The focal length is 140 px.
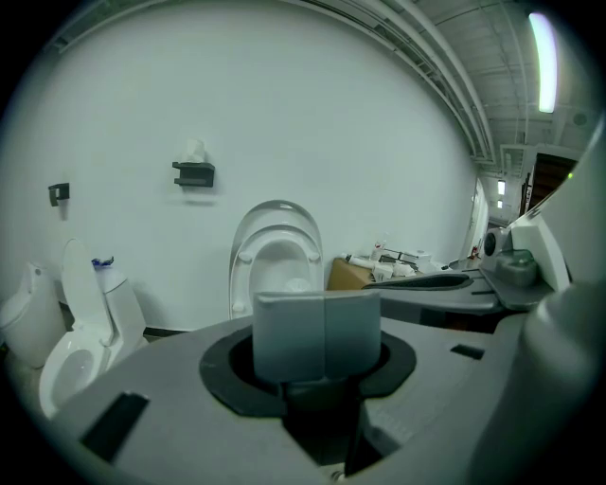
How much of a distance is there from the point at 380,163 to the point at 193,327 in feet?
5.683

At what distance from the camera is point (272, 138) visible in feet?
2.036

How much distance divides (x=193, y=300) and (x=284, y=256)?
0.681m

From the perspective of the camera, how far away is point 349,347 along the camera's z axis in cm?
6.1

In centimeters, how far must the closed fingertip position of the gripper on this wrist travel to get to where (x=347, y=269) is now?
74.4

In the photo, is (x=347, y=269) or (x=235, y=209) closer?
(x=235, y=209)

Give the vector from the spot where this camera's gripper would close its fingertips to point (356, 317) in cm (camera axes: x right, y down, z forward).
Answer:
(1.7, -1.6, -4.7)

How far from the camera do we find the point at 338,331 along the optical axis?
6.1 centimetres

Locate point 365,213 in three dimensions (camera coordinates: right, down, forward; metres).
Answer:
(0.425, -0.192, 0.932)

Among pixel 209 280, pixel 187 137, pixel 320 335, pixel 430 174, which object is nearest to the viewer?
pixel 320 335

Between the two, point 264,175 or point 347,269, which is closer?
point 264,175

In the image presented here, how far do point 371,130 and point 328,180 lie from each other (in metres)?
0.515

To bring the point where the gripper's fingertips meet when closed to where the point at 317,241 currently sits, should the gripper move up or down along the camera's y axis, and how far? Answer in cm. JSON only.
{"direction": "up", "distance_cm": 5.4}

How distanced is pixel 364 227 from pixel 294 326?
3.283 ft

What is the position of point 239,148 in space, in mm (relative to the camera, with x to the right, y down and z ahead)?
(-316, -451, 585)

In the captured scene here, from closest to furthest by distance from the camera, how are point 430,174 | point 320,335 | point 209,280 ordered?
point 320,335
point 209,280
point 430,174

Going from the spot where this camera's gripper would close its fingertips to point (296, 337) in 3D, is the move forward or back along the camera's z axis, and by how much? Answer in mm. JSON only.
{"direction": "back", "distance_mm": 50}

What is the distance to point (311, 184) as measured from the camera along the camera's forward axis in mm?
754

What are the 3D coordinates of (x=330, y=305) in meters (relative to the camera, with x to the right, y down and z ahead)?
(0.012, 0.030, 0.063)

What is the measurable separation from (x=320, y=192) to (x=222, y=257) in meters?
0.646

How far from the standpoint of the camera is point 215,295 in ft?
2.442

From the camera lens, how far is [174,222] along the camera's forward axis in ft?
1.873

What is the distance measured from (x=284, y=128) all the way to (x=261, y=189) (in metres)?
0.348

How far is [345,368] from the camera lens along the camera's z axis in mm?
59

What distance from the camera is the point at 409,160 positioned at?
0.954 metres

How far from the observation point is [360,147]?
78.3cm
